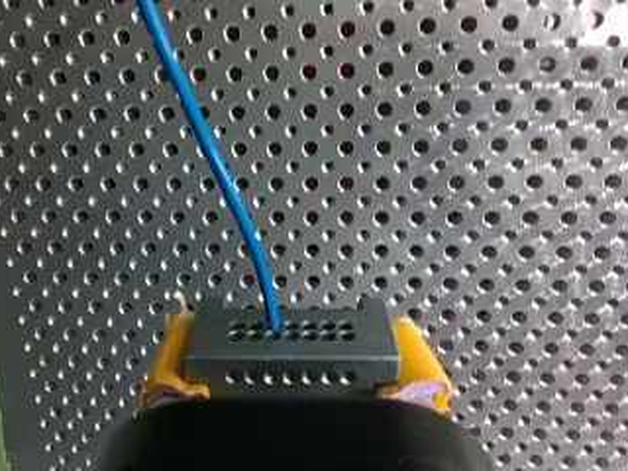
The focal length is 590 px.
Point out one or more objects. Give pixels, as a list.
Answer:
- connector (293, 340)
- blue cable (209, 148)

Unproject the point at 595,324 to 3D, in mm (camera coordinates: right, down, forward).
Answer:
(163, 52, 353)

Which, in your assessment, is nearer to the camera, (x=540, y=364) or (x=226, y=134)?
(x=226, y=134)

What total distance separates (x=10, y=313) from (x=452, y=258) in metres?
0.284

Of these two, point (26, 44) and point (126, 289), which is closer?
point (26, 44)

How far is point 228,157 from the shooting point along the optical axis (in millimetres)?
336

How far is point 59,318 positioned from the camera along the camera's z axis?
1.239 feet

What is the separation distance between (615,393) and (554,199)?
0.130 m

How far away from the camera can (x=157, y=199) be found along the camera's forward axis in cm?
34.9

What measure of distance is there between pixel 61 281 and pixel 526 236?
0.284 m

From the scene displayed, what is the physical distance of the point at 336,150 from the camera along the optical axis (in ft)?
1.083

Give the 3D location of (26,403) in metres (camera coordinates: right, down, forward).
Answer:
(-0.201, 0.117, 0.402)

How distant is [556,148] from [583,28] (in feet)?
0.195

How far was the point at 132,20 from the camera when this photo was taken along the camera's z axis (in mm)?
315

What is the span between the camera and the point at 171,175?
13.43 inches

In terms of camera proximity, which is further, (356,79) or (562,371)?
(562,371)

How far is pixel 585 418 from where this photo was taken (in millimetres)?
373

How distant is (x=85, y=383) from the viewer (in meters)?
0.393
